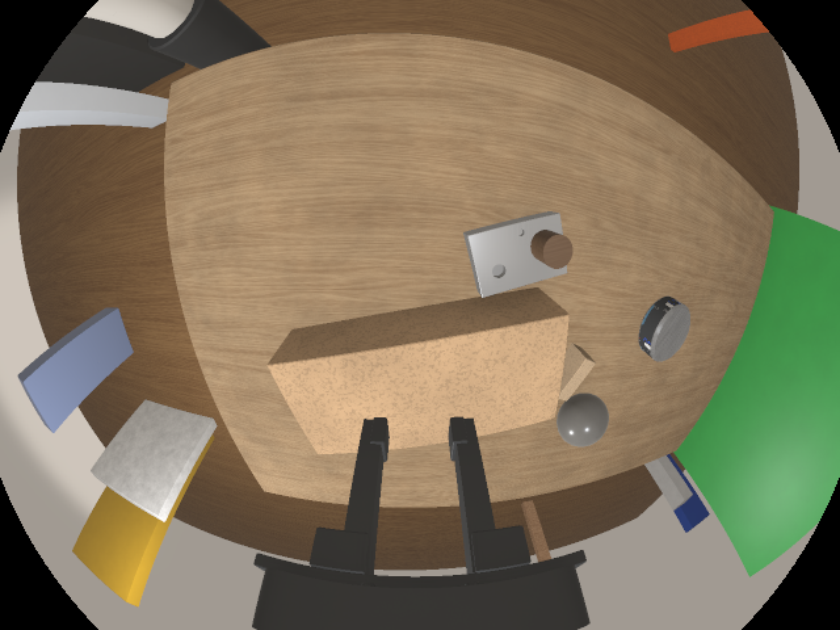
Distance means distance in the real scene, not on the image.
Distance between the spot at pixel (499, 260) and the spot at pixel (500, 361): 0.084 m
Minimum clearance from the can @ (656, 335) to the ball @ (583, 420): 0.089 m
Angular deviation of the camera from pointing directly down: 25 degrees
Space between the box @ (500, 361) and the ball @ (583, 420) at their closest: 0.051 m
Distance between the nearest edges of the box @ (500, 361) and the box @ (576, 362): 0.016 m
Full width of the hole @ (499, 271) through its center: 0.012 m
